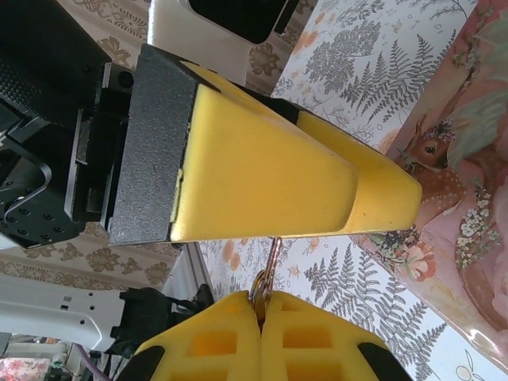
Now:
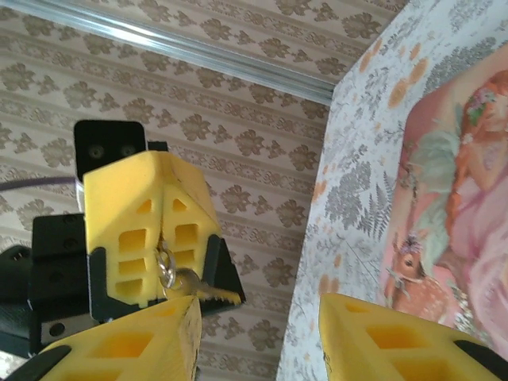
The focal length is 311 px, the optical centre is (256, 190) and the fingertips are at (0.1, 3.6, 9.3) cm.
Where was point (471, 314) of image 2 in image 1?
[487, 213]
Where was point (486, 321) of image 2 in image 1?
[503, 224]
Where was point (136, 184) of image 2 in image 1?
out of view
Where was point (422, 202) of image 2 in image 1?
[477, 88]
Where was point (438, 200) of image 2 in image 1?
[503, 91]
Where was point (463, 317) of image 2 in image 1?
[476, 214]
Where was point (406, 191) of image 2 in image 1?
[457, 71]
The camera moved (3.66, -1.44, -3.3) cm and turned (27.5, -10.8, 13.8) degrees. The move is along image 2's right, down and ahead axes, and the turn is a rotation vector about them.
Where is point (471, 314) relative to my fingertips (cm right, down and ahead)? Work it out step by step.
Match in image 1: (487, 213)
Lens distortion: small
Corrected for the turn = (487, 213) rotated by (-27.5, 10.8, -13.8) degrees = (656, 313)
Shift in x = 656 - 471 = 185 px
Pixels from centre = 656 - 256 = 400 px
Depth = (focal length * move right - pixels from centre * move ahead) / shift = (311 * 3.66 - 400 * (-3.3)) / 185 = (1138.26 - (-1320)) / 185 = 2458.26 / 185 = 13.3 cm
Right of the camera = (x - centre x) * depth / focal length = (471 - 256) * 13.3 / 311 = 9.2 cm
Down from the camera = (y - centre y) * depth / focal length = (314 - 190) * 13.3 / 311 = 5.3 cm
From the fingertips = (right, down, depth) - fingertips = (9.2, 5.3, 13.3) - (0.1, 3.6, 9.3) = (9.1, 1.7, 4.0) cm
Between the fingers? no
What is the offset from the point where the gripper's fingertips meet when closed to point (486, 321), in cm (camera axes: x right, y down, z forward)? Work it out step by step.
Match in image 1: (503, 224)
Lens distortion: small
Corrected for the turn = (503, 224) rotated by (-27.5, 10.8, -13.8) degrees = (693, 324)
Shift in x = 693 - 486 = 207 px
Pixels from centre = 693 - 256 = 437 px
Depth = (focal length * move right - pixels from centre * move ahead) / shift = (311 * 3.66 - 437 * (-3.3)) / 207 = (1138.26 - (-1442.1)) / 207 = 2580.36 / 207 = 12.5 cm
Right of the camera ≈ 9.4 cm
Down from the camera ≈ 5.4 cm
From the fingertips = (right, down, depth) - fingertips = (9.4, 5.4, 12.5) - (0.1, 3.6, 9.3) = (9.3, 1.8, 3.2) cm
Between the fingers? no
